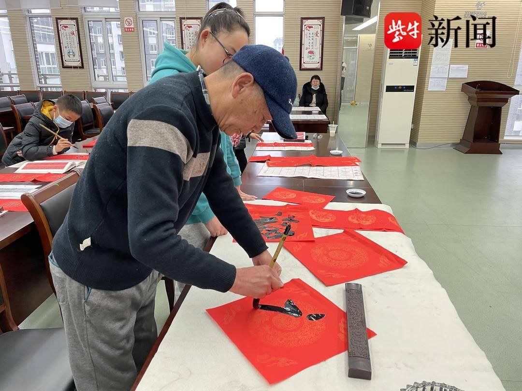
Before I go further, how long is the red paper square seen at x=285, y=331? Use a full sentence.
In real life, the red paper square seen at x=285, y=331 is about 0.40 metres long.
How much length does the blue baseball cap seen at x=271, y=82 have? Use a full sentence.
Measured end to end, the blue baseball cap seen at x=271, y=82 is approximately 0.23 metres.
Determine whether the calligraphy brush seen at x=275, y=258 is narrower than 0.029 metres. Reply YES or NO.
YES
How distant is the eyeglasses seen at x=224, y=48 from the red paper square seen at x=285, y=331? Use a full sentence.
The segment joining the red paper square seen at x=285, y=331 and the eyeglasses seen at x=224, y=48 has a length of 0.94 metres.
